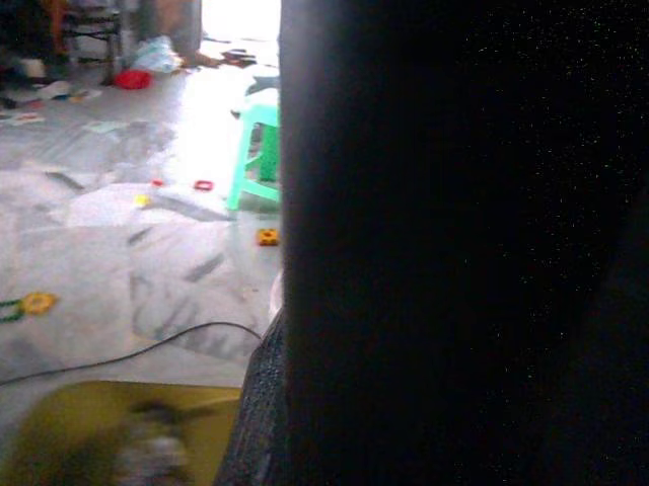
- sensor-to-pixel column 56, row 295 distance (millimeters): 1039
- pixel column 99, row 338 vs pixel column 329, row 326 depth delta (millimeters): 892
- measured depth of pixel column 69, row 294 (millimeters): 1048
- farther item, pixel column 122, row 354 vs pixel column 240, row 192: pixel column 240, row 192
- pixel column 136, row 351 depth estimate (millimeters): 938
